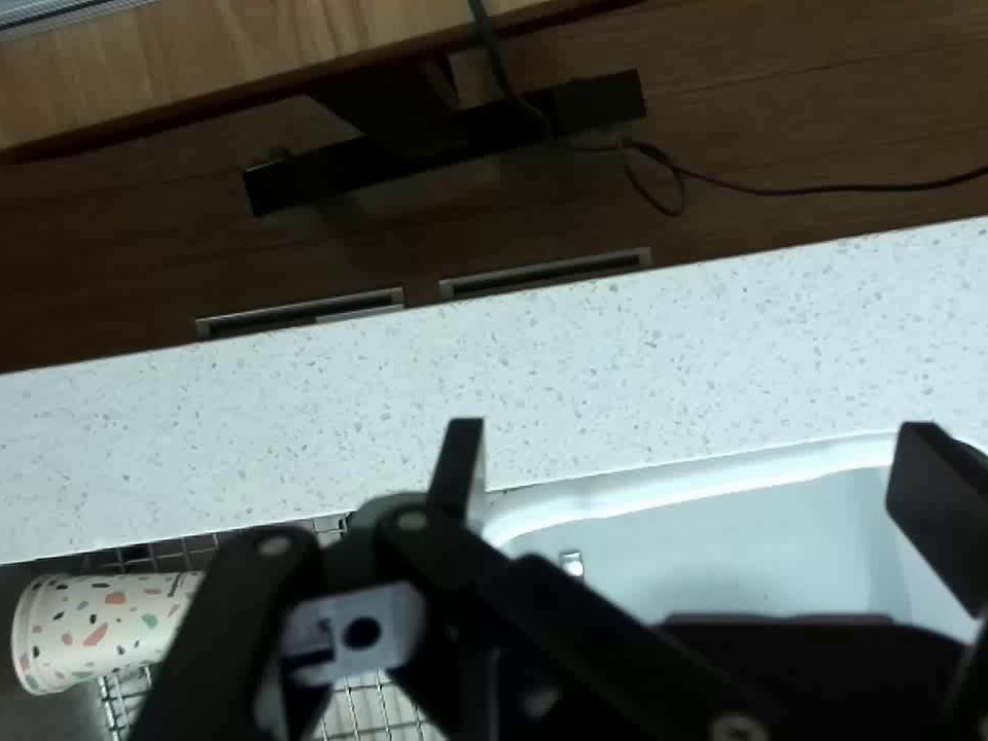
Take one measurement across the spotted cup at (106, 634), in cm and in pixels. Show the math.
Physical size ≈ 7.3 cm
Edges: (105, 575), (107, 674)
Size in the image = √((107 − 105)² + (674 − 575)²) = 99 px
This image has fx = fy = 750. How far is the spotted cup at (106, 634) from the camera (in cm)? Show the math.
Depth = focal length × physical size ÷ size in the image = 750 × 7.3 ÷ 99 = 55.3 cm
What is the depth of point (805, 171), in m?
1.214
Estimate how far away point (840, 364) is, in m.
0.375
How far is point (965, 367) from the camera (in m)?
0.373
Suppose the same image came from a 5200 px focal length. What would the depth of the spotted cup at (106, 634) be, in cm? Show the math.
Depth = focal length × physical size ÷ size in the image = 5200 × 7.3 ÷ 99 = 383.4 cm
